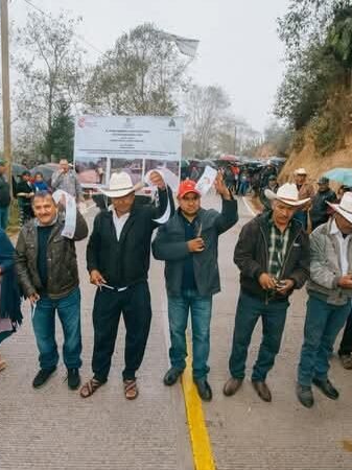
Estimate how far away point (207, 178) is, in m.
2.85
